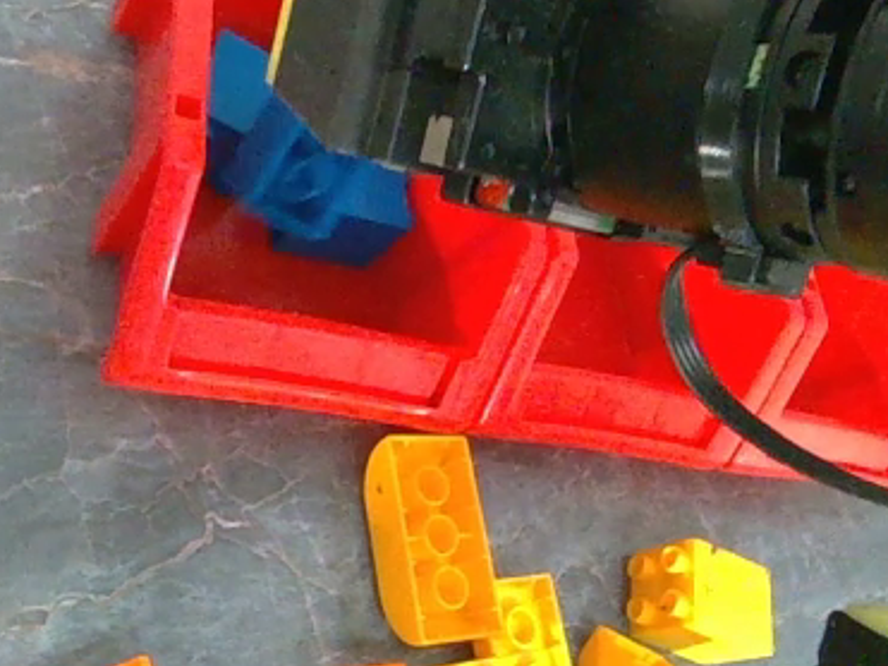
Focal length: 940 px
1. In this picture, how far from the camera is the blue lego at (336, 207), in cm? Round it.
The depth is 31 cm.
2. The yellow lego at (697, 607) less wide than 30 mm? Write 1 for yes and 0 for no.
0
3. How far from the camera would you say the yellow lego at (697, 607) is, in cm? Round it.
Looks like 32 cm.
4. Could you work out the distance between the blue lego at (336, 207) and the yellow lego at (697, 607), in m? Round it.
Roughly 0.18 m.
